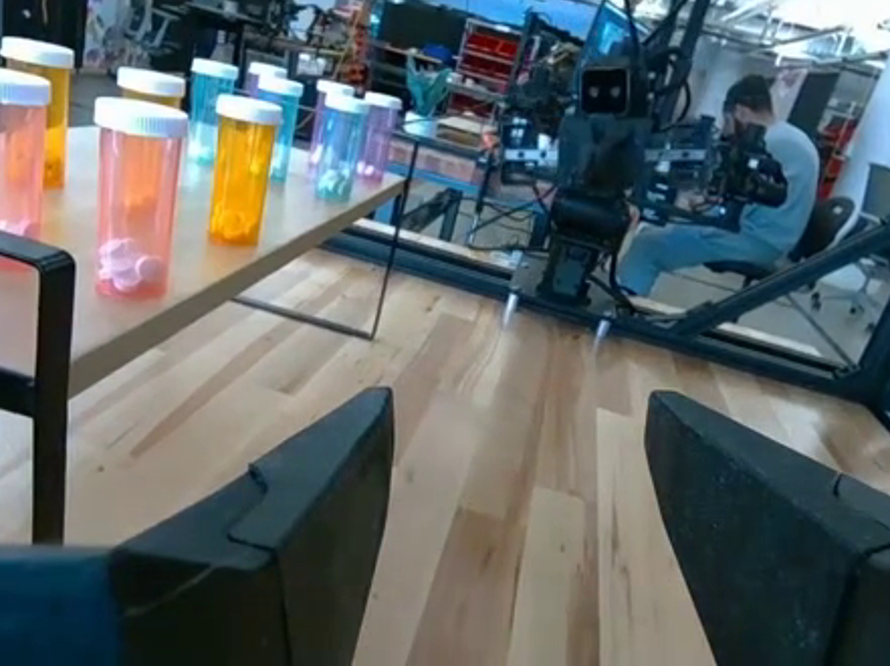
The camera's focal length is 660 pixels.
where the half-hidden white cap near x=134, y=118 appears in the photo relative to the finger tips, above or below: above
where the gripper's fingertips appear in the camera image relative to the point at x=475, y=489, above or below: above
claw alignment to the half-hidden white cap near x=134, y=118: left by 11 centimeters, then up by 4 centimeters
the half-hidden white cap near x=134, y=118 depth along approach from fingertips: 11 centimeters
